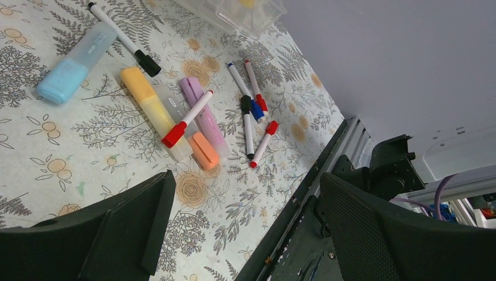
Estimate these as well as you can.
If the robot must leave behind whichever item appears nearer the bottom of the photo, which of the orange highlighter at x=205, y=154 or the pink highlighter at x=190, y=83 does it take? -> the pink highlighter
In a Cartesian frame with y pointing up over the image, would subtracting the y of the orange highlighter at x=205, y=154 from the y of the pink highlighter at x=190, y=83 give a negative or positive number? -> positive
